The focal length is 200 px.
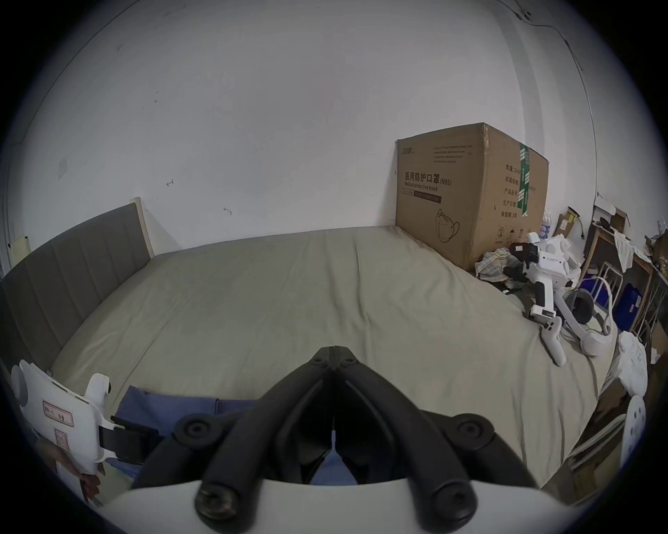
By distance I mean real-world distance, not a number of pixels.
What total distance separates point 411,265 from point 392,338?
1.104 feet

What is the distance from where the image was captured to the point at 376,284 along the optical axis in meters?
0.523

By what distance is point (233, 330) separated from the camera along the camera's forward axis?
1.223 feet

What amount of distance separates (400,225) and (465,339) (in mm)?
827

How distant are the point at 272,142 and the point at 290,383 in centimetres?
102.0

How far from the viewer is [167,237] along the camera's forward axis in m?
0.882

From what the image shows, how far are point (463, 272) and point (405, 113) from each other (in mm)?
900

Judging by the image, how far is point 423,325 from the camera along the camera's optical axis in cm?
37.3

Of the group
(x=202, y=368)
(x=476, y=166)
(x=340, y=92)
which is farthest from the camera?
(x=340, y=92)

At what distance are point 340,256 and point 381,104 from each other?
84.8 centimetres

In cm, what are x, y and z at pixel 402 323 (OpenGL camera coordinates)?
(14.3, -11.6, -38.5)

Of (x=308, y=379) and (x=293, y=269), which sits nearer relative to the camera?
(x=308, y=379)

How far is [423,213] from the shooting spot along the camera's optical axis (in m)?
0.811

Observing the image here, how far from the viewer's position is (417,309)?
1.375 feet

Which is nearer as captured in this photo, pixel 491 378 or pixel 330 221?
pixel 491 378

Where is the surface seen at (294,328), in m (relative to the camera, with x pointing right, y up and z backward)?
(-0.079, -0.124, -0.381)

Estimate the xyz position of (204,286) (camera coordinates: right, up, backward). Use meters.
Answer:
(-0.408, -0.060, -0.537)

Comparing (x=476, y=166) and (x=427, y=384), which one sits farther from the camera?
(x=476, y=166)

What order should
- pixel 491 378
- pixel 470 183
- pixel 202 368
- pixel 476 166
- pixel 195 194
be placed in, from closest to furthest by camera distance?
pixel 491 378 < pixel 202 368 < pixel 476 166 < pixel 470 183 < pixel 195 194

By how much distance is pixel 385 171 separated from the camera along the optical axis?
965 millimetres

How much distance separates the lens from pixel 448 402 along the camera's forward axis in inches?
8.51

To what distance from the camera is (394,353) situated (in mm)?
317

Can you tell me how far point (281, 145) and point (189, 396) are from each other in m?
1.002
